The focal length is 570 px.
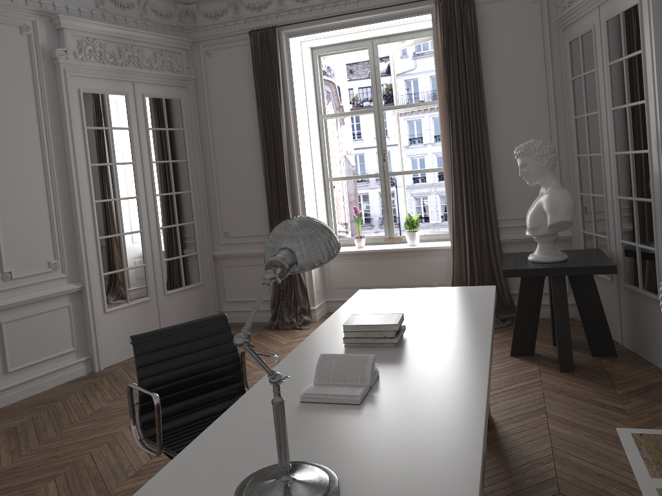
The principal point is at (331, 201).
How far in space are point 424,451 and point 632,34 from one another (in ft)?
11.3

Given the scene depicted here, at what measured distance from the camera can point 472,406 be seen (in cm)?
189

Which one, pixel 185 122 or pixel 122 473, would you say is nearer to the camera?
pixel 122 473

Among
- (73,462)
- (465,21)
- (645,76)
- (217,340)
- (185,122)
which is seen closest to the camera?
(217,340)

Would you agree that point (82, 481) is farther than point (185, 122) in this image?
No

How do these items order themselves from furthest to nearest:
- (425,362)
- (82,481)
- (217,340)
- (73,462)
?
1. (73,462)
2. (82,481)
3. (217,340)
4. (425,362)

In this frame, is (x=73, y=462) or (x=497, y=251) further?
(x=497, y=251)

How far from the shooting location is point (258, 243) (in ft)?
20.5

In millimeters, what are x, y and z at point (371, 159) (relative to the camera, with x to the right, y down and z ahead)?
(664, -698, 9389)

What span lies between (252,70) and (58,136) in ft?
6.87

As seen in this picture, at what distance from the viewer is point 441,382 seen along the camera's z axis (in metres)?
2.11

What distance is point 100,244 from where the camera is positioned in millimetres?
5186

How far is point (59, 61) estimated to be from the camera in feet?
16.1

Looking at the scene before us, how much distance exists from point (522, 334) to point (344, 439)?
307 centimetres

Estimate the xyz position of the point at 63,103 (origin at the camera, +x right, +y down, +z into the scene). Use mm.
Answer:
(-2319, -849, 4945)

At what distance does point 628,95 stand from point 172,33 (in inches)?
175

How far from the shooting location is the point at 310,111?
642 centimetres

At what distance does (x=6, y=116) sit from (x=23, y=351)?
1.89 meters

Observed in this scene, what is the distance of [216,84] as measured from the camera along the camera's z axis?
6.26 meters

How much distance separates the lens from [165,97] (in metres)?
5.90

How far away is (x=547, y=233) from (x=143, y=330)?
150 inches

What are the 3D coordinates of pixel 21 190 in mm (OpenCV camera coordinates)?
(-2523, -88, 4661)

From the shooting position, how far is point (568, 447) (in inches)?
118
